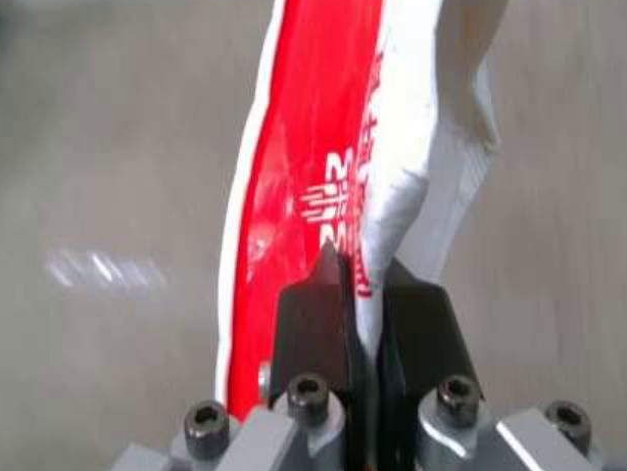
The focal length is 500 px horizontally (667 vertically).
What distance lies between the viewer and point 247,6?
0.76m

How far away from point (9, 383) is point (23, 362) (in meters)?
0.02

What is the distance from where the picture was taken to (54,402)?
47.9 cm

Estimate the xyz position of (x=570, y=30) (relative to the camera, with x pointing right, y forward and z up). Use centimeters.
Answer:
(27.2, 54.0, 16.2)

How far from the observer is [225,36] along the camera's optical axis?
0.74 meters

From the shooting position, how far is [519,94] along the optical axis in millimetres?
512

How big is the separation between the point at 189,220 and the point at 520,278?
1.138 ft

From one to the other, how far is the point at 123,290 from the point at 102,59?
400 millimetres

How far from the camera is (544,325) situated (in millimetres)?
376

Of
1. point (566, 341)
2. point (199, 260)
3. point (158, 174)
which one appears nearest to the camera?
point (566, 341)

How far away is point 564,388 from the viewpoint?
34.8 centimetres

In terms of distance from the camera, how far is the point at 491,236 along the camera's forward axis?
43.2 centimetres

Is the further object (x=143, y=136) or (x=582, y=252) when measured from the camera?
(x=143, y=136)

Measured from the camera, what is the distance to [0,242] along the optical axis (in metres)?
0.65

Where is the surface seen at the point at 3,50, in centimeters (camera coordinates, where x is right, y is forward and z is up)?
(-54.9, 89.2, 24.5)

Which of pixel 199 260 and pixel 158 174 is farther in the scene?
pixel 158 174

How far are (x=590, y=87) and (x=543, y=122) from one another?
0.178 ft

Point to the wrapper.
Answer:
[348, 133]
